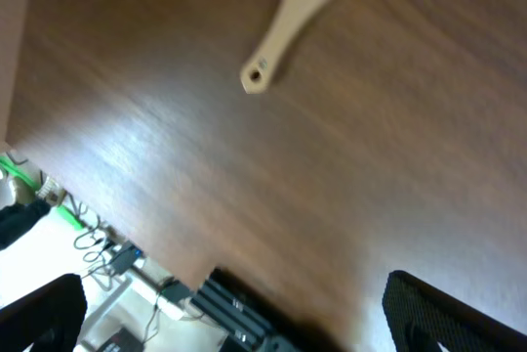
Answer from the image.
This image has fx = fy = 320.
For the jaws to point directly at the beige handle, the camera frame direction is up.
Along where the gripper points, the separation between its tips and the beige handle is 0.214 metres.
With the gripper as reference, the beige handle sits to the right.
